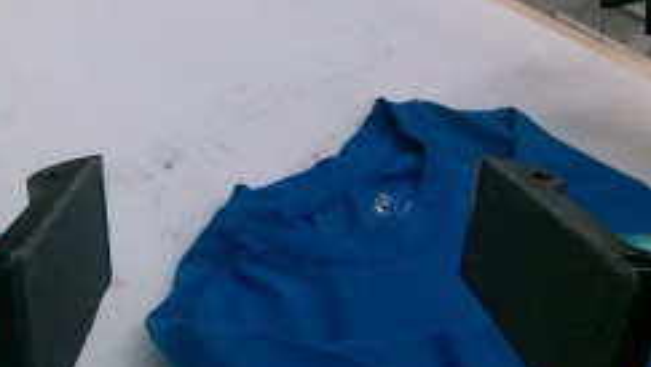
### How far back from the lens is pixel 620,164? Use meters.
About 0.392 meters.

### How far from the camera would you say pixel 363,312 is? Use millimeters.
222 millimeters.

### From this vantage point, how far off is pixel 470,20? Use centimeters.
It's roughly 51.1 centimeters from the lens.

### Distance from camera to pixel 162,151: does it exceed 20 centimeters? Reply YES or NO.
YES

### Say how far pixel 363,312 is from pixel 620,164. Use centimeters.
Estimated: 24.6 centimeters.

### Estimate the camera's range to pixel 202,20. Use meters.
Somewhere near 0.365 meters.

